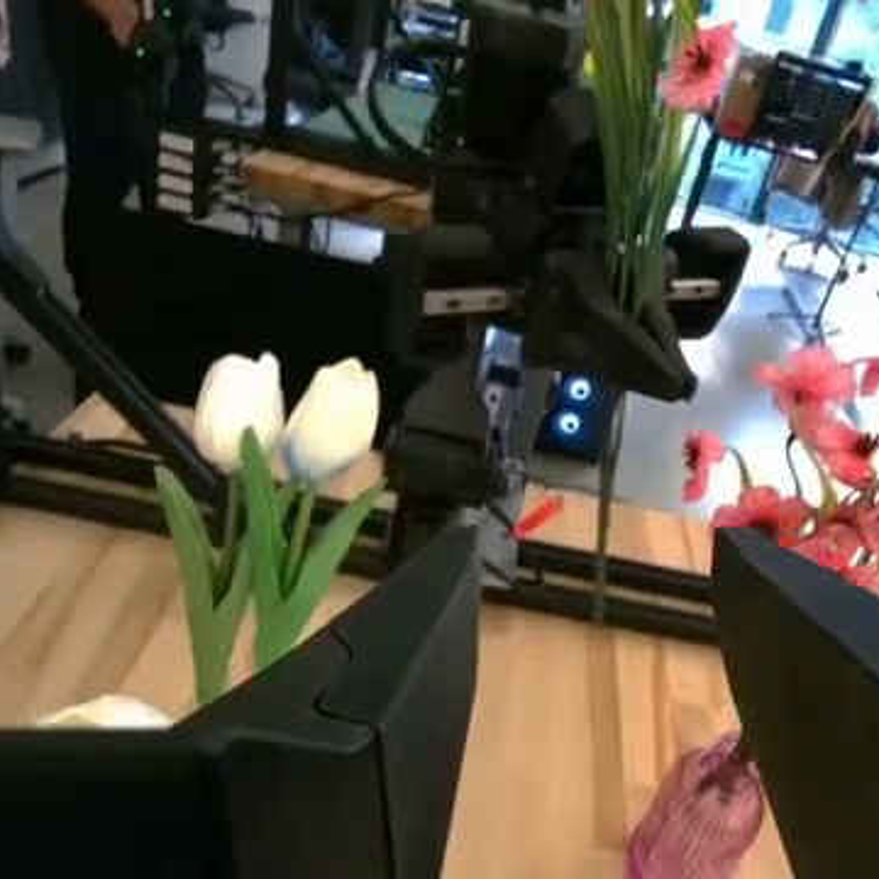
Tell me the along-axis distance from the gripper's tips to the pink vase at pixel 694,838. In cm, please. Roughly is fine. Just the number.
24
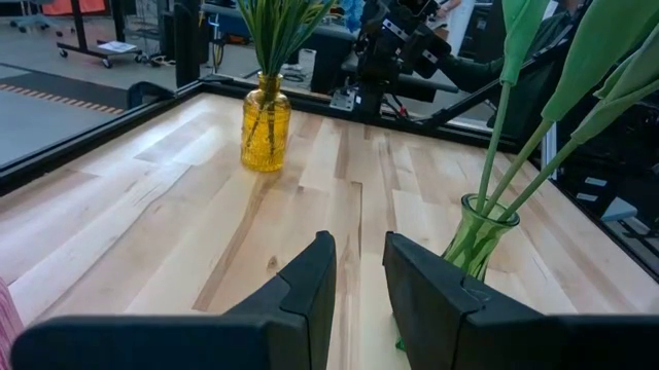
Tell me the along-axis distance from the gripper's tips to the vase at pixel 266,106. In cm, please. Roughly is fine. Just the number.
35
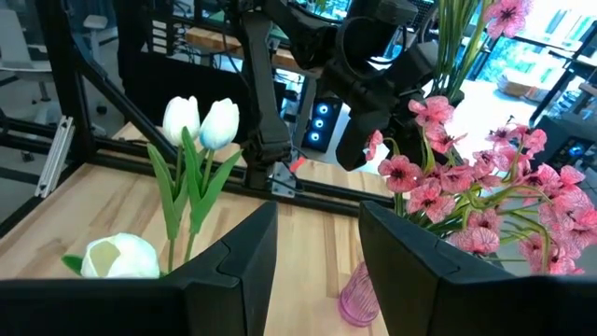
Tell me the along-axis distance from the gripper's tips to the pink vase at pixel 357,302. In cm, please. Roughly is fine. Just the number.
26
